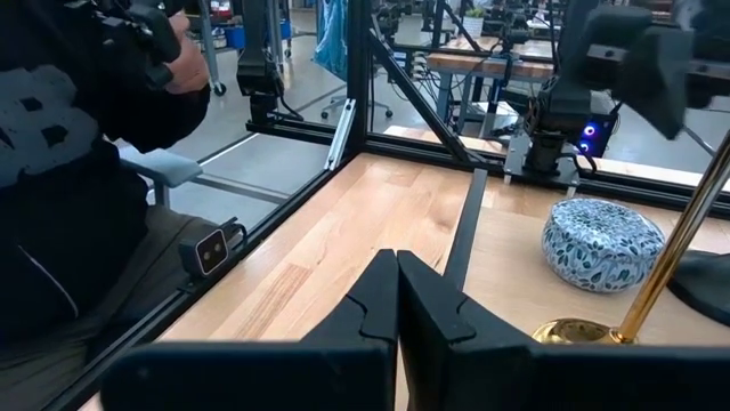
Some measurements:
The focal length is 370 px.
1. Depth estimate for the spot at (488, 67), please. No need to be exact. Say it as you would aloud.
one hundred seventy-five centimetres
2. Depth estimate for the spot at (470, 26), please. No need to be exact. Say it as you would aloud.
two hundred thirty-six centimetres
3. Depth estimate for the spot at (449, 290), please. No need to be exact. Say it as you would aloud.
eight centimetres
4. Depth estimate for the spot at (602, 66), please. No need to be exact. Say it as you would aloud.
twenty-nine centimetres
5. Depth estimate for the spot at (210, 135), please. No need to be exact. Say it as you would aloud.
three hundred centimetres
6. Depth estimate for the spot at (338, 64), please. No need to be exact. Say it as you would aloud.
three hundred three centimetres
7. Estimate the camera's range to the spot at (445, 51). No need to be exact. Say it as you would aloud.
one hundred ninety-two centimetres
